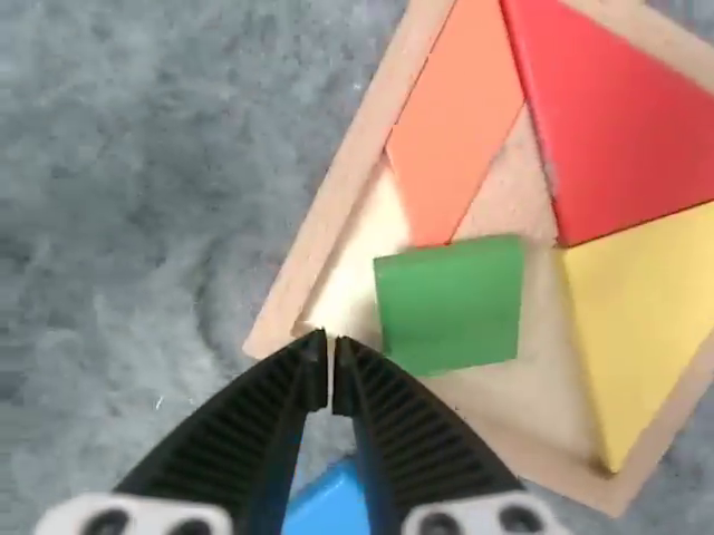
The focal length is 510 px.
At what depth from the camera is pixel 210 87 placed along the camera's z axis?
5.16 inches

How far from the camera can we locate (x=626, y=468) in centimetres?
14.8

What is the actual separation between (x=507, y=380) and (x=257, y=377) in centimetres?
7.6

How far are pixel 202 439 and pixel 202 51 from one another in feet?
0.310

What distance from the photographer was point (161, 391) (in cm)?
14.5

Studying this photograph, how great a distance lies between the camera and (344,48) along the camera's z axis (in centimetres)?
13.0

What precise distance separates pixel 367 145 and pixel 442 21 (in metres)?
0.035

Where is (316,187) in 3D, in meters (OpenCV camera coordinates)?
(-0.009, -0.020, 0.137)

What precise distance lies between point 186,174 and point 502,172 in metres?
0.084

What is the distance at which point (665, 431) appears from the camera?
0.146 meters

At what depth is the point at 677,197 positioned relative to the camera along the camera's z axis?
0.133 m

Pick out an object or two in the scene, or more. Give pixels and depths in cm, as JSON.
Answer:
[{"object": "green square", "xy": [449, 302], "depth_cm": 13.5}, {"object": "yellow triangle", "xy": [647, 336], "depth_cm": 14.1}, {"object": "tray", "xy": [340, 205], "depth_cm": 13.2}, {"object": "red triangle", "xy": [602, 112], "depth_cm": 12.9}]

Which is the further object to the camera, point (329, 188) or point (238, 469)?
point (329, 188)

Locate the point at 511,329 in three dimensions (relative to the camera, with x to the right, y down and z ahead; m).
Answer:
(0.043, 0.018, 0.136)

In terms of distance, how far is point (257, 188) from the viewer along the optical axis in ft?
0.446

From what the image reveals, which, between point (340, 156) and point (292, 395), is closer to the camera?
point (292, 395)

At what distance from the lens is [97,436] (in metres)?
0.147
